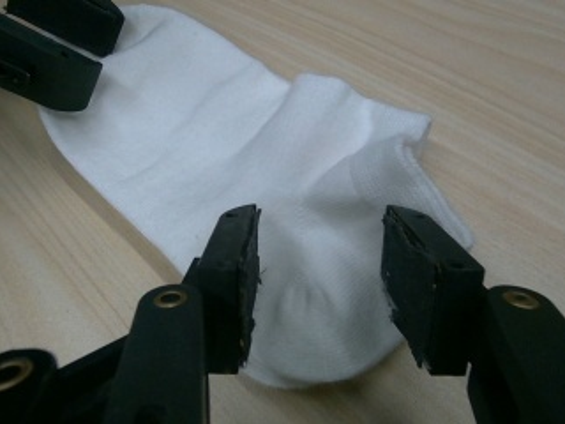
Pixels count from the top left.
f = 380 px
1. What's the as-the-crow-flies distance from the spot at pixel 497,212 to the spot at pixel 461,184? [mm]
14 mm
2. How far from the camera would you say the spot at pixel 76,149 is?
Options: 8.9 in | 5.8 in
5.8 in
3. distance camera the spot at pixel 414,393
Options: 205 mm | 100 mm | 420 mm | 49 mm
100 mm
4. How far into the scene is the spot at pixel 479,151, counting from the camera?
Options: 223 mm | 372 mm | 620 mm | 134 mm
134 mm
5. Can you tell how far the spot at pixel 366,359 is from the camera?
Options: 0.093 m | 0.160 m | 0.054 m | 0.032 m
0.093 m
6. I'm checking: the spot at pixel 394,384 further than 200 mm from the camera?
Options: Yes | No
No
